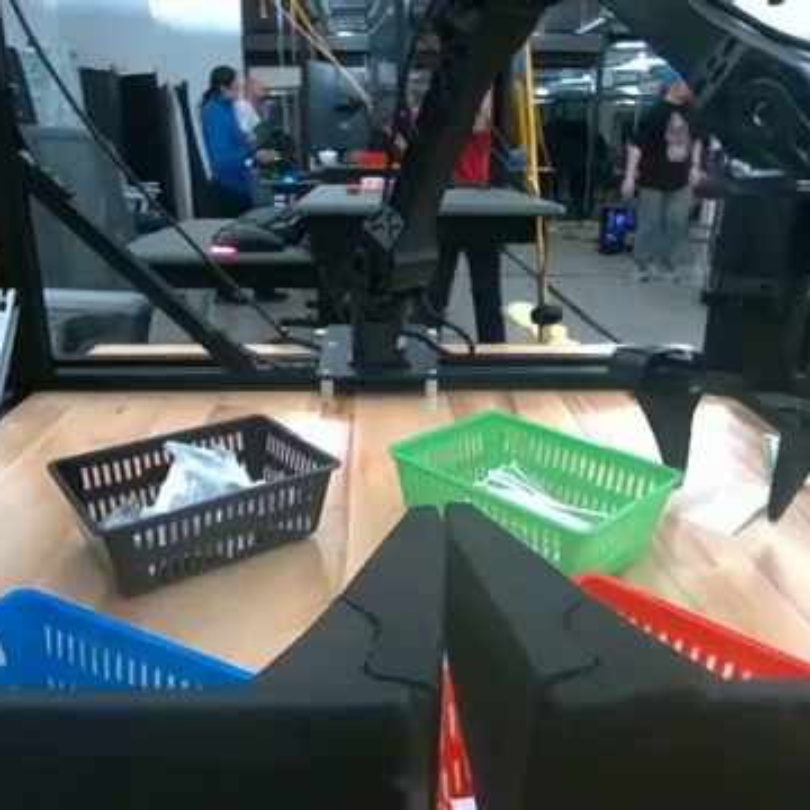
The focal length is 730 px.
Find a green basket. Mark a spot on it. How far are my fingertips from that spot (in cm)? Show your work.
Where the fingertips would meet: pixel (451, 533), depth ≈ 10.9 cm
Green basket: pixel (595, 475), depth ≈ 48.5 cm
Forward = object depth − fingertip depth = 48.5 − 10.9 = 37.6 cm
Right of the fingertips ≈ 13.2 cm
Down from the fingertips ≈ 2.6 cm
Straight-line distance = √(forward² + right² + down²) = √(37.6² + 13.2² + 2.6²) = 39.9 cm
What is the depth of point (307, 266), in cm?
128.4
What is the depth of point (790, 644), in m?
0.380
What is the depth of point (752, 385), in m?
0.459
